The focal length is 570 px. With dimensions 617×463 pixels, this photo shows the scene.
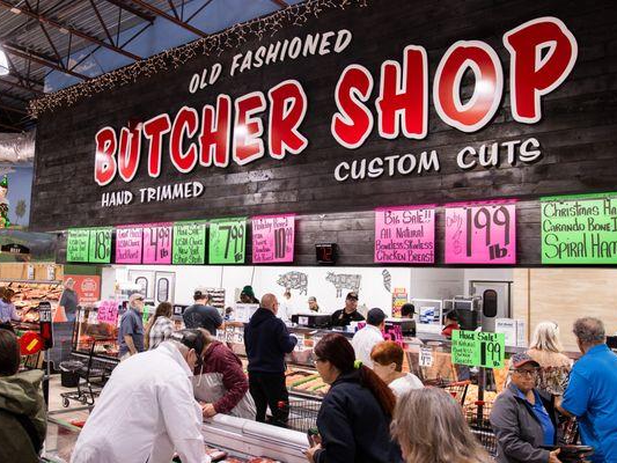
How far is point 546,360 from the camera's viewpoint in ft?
15.4

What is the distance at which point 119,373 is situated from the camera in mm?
2884

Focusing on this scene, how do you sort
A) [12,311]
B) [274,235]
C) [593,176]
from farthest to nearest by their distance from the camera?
[12,311], [274,235], [593,176]

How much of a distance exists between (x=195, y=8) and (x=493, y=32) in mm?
5398

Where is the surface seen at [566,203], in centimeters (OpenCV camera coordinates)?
(242, -27, 538)

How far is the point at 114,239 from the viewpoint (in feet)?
32.3

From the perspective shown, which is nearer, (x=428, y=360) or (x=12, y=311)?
(x=428, y=360)

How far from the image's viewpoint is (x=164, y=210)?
28.4 feet

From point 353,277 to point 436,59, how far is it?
348 inches

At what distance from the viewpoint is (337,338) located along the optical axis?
3005 millimetres

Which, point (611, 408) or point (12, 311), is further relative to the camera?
point (12, 311)

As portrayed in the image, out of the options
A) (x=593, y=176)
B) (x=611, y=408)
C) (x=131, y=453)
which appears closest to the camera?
(x=131, y=453)

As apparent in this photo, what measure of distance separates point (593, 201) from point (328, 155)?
2.93 metres

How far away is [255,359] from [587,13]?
4.53 m

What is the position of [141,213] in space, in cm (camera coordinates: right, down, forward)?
(-265, -29, 897)

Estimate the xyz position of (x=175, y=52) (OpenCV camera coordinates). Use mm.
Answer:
(-2080, -2793, 8809)

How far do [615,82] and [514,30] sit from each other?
43.1 inches

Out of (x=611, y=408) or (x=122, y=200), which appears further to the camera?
(x=122, y=200)

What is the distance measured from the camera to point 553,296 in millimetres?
11063

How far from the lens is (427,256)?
20.1ft

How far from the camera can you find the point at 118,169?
9429mm

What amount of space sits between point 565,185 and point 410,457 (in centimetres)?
394

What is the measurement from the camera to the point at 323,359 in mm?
2954
